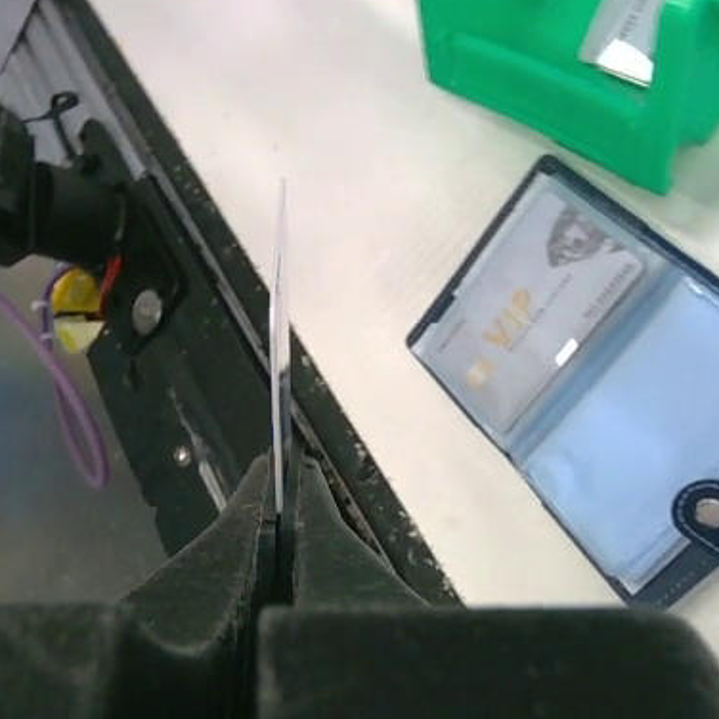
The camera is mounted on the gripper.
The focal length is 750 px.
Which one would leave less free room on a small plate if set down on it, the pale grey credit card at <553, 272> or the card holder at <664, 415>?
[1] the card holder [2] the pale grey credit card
[1] the card holder
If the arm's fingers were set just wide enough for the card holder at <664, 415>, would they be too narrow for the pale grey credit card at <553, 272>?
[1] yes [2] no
[2] no
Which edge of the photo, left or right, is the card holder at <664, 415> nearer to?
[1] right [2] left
[1] right
